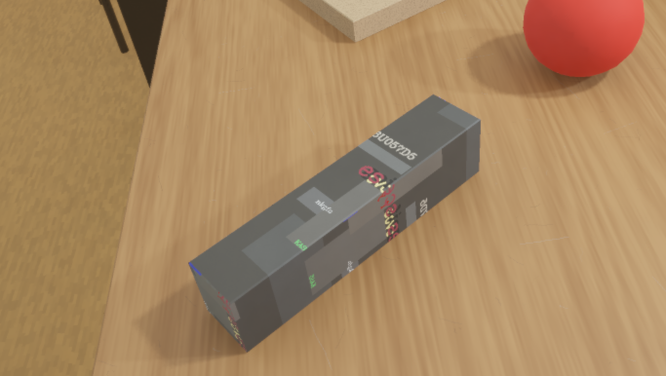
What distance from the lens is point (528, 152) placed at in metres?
0.47

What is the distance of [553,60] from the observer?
0.49 m

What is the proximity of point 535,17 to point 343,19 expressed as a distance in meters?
0.16

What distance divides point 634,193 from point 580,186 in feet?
0.10

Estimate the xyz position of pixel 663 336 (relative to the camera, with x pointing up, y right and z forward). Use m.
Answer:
(-0.076, 0.169, 0.362)

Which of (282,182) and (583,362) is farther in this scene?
(282,182)

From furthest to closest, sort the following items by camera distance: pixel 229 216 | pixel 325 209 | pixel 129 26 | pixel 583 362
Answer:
pixel 129 26 > pixel 229 216 > pixel 325 209 > pixel 583 362

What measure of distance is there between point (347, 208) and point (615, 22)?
0.23m

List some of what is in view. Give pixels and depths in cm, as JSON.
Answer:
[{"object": "box", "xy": [336, 220], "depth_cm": 38.3}]

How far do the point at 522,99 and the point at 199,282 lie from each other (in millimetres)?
270

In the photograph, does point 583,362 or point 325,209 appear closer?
point 583,362

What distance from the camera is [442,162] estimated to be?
1.386 feet

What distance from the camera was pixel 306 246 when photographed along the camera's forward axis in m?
0.37

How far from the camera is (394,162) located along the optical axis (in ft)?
1.35

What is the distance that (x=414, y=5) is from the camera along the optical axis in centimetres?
59.5

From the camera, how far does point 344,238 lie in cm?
39.2

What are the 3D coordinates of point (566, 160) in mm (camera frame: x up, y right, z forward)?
(18, 152, 458)

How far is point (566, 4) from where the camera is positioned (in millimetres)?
469
